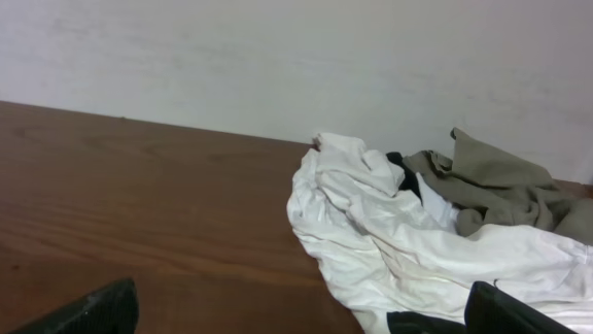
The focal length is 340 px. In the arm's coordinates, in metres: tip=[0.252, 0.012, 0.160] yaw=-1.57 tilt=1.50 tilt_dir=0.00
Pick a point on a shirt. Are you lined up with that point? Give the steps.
Shirt: pixel (388, 238)
Where the gripper would land if lowered vertically: below the image
Offset right in the image ~ 0.100 m
Offset up in the image ~ 0.213 m
Image right, in the arm's axes = (cos(yaw), sin(yaw)) = (cos(-1.57), sin(-1.57)) = (0.001, -1.000)
Image up, in the arm's axes = (-sin(yaw), cos(yaw)) = (1.000, 0.001)
Move = offset right * image right + offset up * image up = 0.100 * (0.001, -1.000) + 0.213 * (1.000, 0.001) = (0.213, -0.100) m
Goal = tip + move = (0.252, 0.012) + (0.213, -0.100) = (0.465, -0.088) m
Distance to move = sqrt(0.213**2 + (-0.100)**2) = 0.235 m
Lined up (within 0.02 m)? 0.235 >= 0.02, so no
